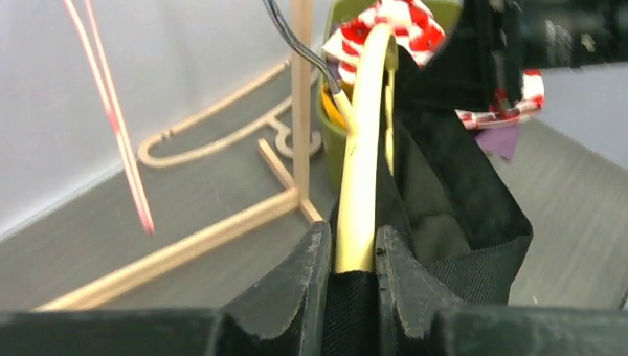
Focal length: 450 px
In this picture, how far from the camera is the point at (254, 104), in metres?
0.867 metres.
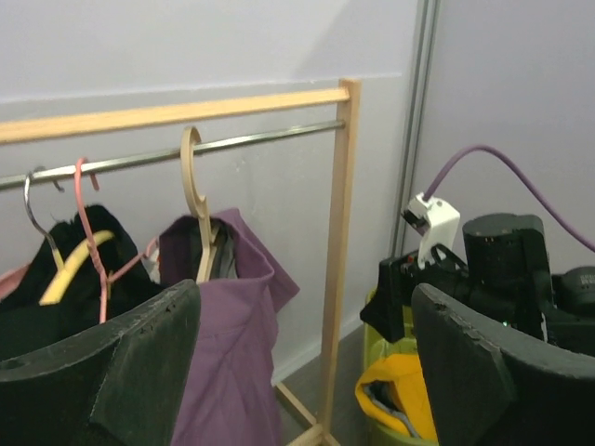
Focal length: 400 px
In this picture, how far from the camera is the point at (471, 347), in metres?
0.091 metres.
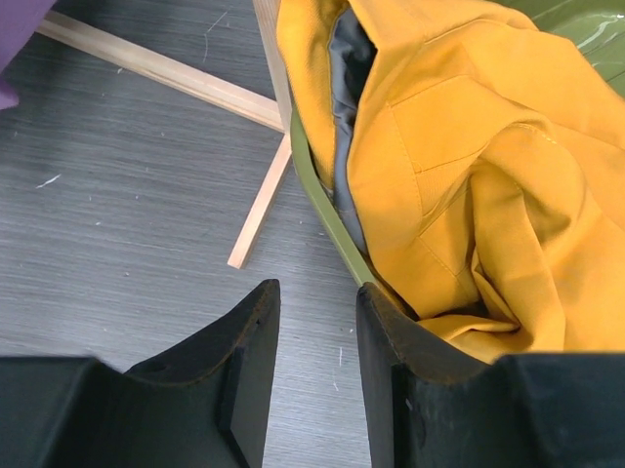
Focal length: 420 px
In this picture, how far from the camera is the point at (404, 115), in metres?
0.225 metres.
